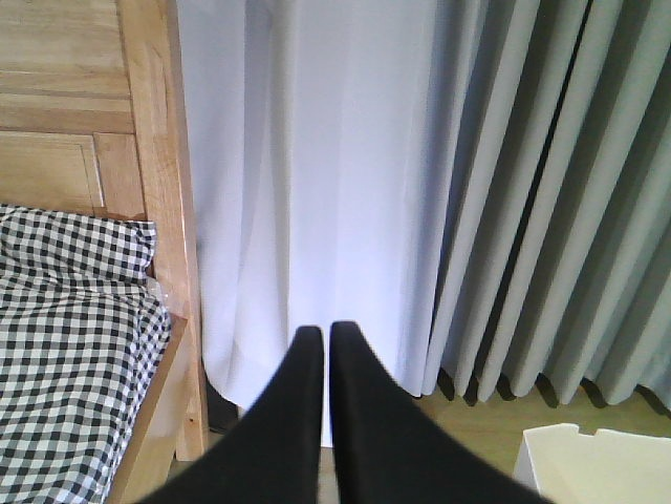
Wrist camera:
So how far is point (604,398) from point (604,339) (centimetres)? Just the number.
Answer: 17
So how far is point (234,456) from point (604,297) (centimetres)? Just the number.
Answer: 128
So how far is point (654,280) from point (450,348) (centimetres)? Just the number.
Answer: 48
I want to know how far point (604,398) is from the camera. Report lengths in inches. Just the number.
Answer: 53
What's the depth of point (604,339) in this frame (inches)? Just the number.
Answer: 51
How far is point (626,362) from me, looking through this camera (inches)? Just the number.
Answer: 50
